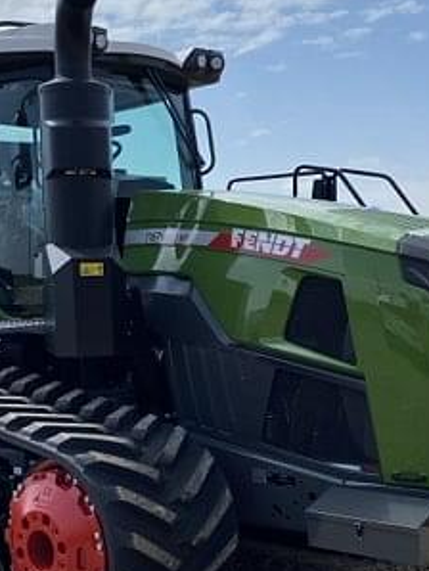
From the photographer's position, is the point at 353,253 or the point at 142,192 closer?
the point at 353,253

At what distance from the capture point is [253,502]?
5.15 m

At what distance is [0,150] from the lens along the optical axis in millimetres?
5804

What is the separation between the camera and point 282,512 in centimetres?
504

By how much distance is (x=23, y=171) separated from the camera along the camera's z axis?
18.9 feet

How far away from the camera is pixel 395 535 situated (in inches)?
178

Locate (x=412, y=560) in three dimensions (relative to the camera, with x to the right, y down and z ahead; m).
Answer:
(0.76, 1.05, 4.49)

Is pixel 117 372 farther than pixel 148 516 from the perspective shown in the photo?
Yes

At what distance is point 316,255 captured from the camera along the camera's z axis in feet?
16.3

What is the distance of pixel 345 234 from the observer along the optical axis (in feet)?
16.1

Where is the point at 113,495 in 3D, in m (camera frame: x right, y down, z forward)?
(-0.39, 0.81, 4.59)

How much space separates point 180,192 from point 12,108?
94 cm

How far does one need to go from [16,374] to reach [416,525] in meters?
2.05

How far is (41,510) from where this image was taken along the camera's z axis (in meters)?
4.84

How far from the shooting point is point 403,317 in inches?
186

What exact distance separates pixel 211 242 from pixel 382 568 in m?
2.07

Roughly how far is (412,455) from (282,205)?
4.05 ft

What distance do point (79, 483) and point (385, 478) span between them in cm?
124

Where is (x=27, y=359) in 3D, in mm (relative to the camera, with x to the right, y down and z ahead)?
(-907, 358, 5809)

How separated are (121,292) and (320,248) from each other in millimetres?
976
